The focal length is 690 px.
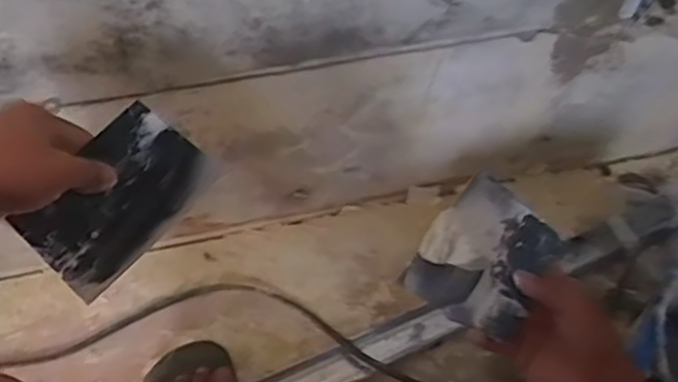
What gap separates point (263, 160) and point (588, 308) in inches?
16.30

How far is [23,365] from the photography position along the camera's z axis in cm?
82.6

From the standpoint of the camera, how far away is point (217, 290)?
34.56 inches

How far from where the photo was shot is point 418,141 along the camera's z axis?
0.89 metres

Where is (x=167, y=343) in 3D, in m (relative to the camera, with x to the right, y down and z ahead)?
(-0.213, 0.190, 0.865)

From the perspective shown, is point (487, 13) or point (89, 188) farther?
point (487, 13)

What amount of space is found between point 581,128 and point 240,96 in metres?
0.52

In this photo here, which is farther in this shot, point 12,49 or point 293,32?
point 293,32

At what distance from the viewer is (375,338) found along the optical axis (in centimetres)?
88.7

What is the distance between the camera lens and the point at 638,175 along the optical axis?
1075 mm

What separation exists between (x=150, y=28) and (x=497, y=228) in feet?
1.19

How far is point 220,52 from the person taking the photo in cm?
66.1

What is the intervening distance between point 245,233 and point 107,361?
0.24 m

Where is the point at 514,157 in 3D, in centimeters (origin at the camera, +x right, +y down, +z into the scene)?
(25.1, -4.8, 99.2)

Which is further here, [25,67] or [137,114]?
[25,67]

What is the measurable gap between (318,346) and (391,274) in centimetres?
14.2

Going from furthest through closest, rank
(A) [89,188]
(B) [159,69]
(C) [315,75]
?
(C) [315,75], (B) [159,69], (A) [89,188]

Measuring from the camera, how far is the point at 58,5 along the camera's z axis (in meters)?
0.57

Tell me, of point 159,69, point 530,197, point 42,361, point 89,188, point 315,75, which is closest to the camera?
point 89,188

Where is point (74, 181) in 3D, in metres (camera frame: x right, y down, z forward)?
(-0.175, -0.006, 0.459)

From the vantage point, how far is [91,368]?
2.742ft

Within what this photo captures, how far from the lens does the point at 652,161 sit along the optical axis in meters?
1.10

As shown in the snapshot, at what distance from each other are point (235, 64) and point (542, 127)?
47.0 centimetres
